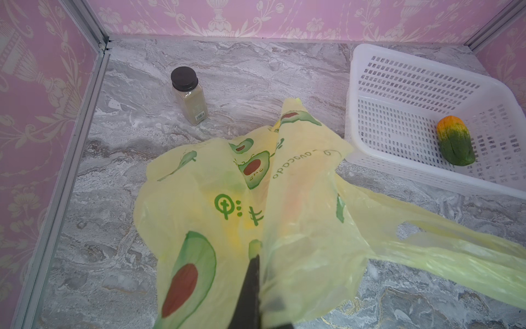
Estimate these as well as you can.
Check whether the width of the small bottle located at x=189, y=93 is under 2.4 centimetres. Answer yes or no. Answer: no
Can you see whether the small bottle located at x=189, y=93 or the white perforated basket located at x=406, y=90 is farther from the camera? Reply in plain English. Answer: The white perforated basket sits farther back.
